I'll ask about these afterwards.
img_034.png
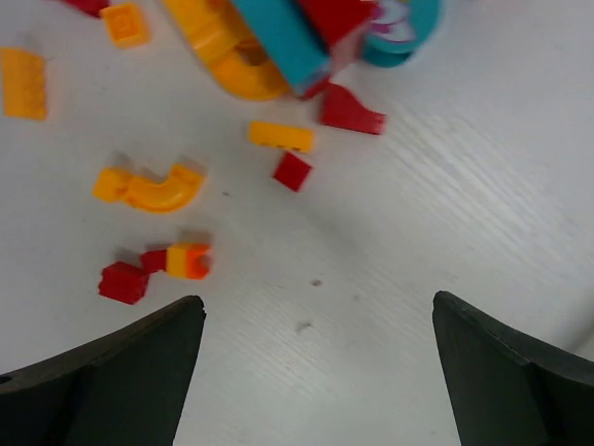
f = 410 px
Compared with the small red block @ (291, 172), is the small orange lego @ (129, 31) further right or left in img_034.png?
left
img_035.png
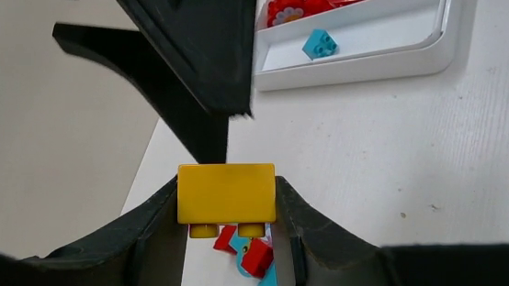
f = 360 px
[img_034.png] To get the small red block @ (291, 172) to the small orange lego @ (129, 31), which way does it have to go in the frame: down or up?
up
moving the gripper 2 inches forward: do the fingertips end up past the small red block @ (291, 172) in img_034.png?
No
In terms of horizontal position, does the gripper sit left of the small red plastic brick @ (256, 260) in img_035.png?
Yes
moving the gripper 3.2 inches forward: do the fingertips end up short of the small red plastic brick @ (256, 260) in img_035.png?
No
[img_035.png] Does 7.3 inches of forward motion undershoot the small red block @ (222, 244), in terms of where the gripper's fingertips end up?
No
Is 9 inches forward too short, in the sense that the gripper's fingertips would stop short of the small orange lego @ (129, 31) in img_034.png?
No
